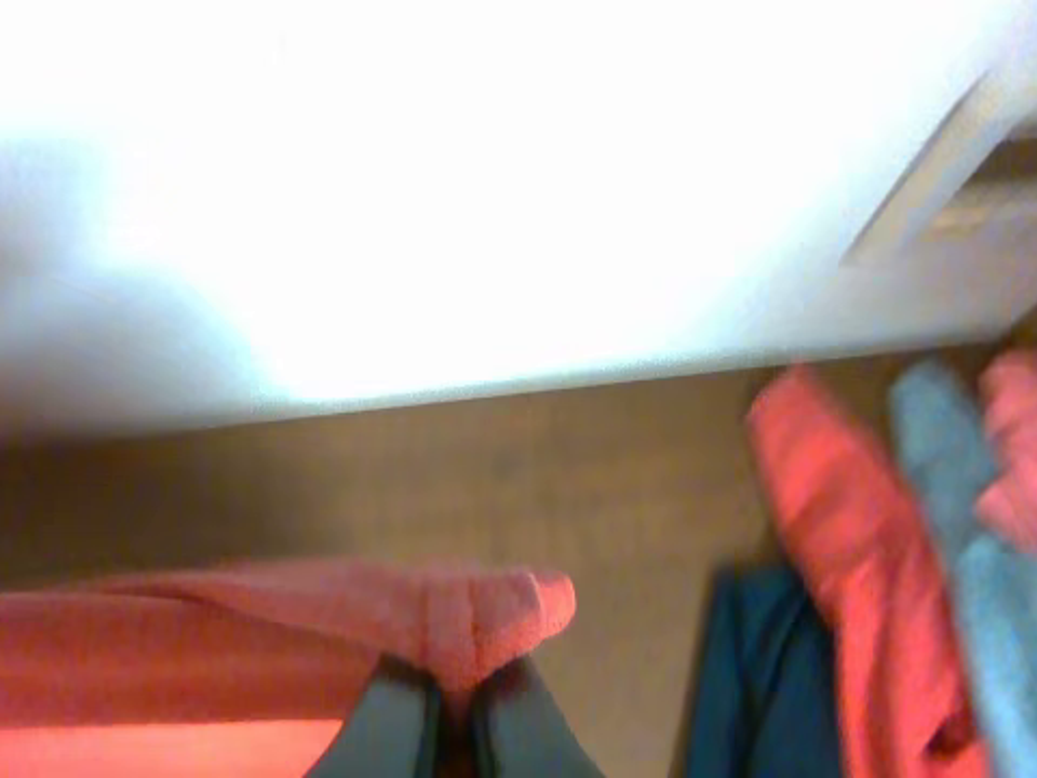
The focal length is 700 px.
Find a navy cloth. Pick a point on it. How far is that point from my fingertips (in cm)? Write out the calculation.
Where the fingertips would meet: at (450, 644), depth: about 9.5 cm
Navy cloth: at (763, 733), depth: about 42.5 cm
Forward = object depth - fingertip depth = 42.5 - 9.5 = 33.0 cm
Right of the fingertips: about 19.1 cm
Down from the fingertips: about 17.7 cm
Straight-line distance = sqrt(forward^2 + right^2 + down^2) = sqrt(33.0^2 + 19.1^2 + 17.7^2) = 42.0 cm
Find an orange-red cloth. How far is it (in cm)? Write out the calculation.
Pixel: (850, 519)
Edges: (813, 593), (934, 558)
Apparent size = sqrt((934 - 813)^2 + (593 - 558)^2) = 126 px
Actual size: about 8.4 cm
Distance = focal length * actual size / apparent size = 700 * 8.4 / 126 = 46.7 cm
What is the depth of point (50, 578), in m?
0.49
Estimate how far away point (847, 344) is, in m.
0.59
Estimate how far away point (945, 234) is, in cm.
46.7
